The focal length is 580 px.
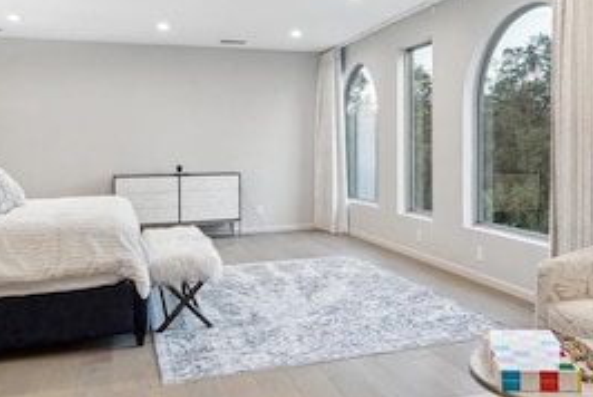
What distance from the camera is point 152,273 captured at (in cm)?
371

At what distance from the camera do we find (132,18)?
593cm

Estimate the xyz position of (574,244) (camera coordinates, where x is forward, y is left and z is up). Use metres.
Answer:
(3.55, -1.78, -0.28)

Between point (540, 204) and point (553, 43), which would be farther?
point (540, 204)

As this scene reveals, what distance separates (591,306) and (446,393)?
0.79m

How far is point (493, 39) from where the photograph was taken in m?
4.63

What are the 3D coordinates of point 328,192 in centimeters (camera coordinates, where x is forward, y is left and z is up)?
(773, -47, 10)

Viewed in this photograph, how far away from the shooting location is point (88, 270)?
3434 mm

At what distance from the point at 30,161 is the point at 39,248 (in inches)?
168

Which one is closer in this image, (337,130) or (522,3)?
(522,3)

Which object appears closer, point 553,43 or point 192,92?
point 553,43

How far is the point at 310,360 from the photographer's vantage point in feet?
10.6

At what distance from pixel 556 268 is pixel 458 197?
7.70ft

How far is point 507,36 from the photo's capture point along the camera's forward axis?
179 inches

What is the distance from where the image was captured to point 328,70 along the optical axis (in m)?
7.54

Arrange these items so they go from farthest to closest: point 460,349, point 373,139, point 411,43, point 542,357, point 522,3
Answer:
point 373,139
point 411,43
point 522,3
point 460,349
point 542,357

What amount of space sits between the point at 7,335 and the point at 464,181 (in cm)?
358

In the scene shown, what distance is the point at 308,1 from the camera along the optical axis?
5136mm

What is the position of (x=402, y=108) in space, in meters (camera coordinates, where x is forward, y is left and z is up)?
(6.06, -1.16, 0.98)

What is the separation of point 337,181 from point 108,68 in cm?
320

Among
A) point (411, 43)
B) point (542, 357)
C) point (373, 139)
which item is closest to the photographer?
point (542, 357)

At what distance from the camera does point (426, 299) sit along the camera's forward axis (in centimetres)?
432

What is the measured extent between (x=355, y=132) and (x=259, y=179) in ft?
4.85
